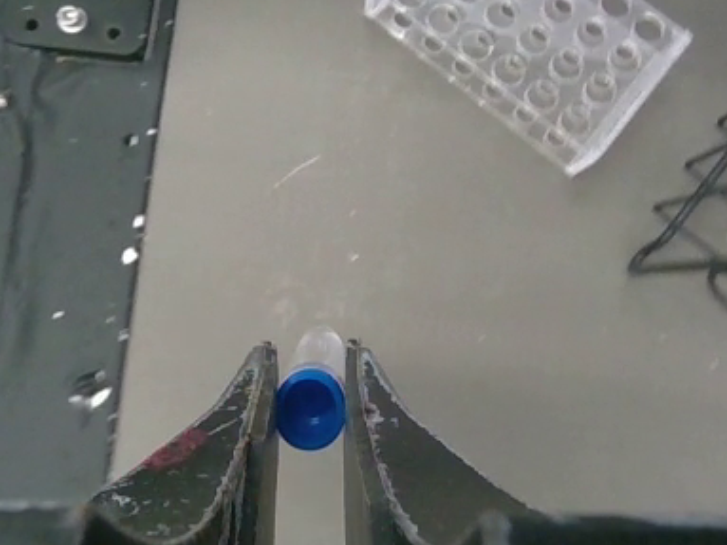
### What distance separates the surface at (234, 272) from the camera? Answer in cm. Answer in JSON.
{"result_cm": 35.5}

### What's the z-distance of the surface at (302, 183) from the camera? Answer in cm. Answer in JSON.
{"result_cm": 36.1}

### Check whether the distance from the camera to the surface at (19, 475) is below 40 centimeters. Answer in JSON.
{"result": true}

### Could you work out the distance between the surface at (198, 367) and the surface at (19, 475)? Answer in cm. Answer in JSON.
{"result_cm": 9.5}

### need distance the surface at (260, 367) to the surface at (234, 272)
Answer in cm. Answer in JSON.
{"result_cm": 23.0}

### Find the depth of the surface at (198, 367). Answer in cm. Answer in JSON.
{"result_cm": 35.0}

